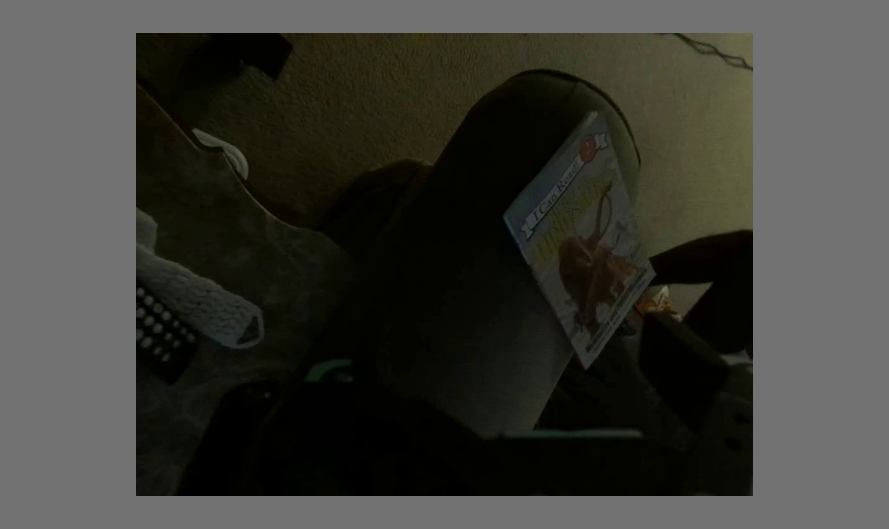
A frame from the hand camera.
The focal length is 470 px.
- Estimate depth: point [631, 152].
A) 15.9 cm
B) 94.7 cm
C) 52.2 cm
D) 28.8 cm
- C
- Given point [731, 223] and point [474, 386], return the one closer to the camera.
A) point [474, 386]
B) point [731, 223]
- A
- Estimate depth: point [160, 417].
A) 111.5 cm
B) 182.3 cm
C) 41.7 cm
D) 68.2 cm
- C
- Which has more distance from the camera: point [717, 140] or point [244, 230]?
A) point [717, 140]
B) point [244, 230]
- A
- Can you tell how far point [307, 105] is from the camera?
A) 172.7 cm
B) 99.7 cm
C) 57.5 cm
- B
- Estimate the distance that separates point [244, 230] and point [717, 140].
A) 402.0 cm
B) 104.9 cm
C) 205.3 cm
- C
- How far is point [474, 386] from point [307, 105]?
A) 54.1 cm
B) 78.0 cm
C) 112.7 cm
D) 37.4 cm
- B
